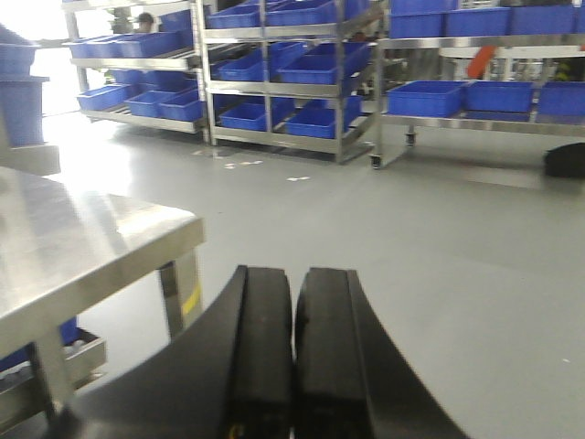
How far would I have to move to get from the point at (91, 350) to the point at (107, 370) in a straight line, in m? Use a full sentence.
The estimated distance from the point at (107, 370) to the point at (91, 350) is 0.33 m.
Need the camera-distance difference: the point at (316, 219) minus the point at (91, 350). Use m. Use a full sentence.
The range offset of the point at (316, 219) beyond the point at (91, 350) is 1.22 m.
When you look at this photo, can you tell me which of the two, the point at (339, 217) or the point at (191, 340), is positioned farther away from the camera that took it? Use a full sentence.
In this photo, of the point at (339, 217) and the point at (191, 340), the more distant one is the point at (339, 217).
